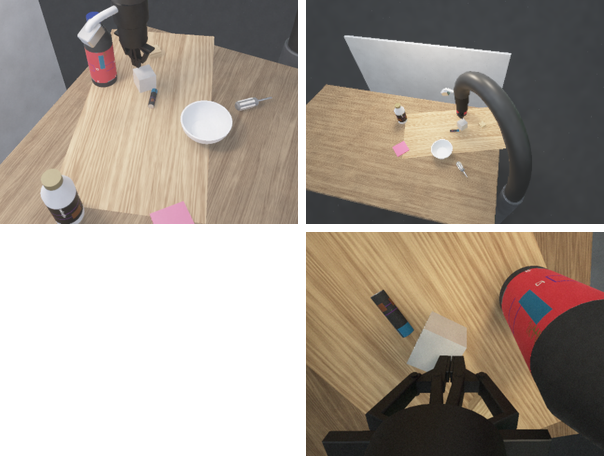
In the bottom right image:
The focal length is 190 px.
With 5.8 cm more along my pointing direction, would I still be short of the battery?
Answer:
Nope.
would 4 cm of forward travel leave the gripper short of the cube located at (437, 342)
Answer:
Nope.
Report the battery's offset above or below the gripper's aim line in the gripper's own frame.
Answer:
Up 2.5 cm.
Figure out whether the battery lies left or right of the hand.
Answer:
Left.
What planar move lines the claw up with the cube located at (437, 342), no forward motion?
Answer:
Left 1.3 cm, then up 0.8 cm.
